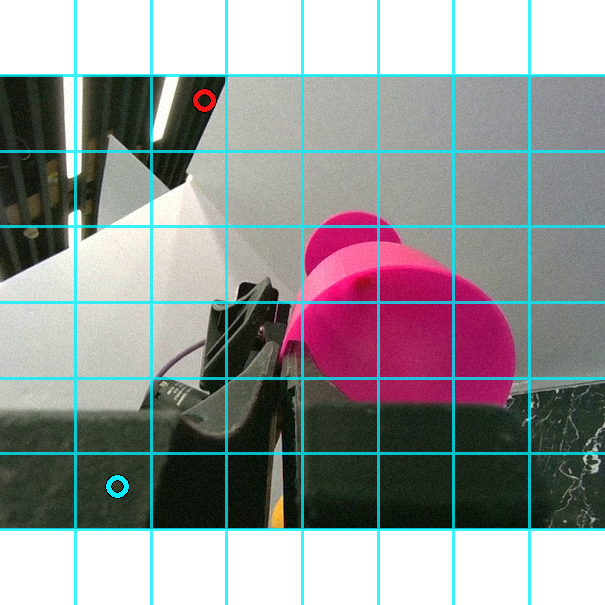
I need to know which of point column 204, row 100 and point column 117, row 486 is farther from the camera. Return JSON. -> {"value": "point column 204, row 100"}
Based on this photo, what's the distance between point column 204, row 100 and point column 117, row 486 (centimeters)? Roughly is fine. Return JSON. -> {"value_cm": 365}
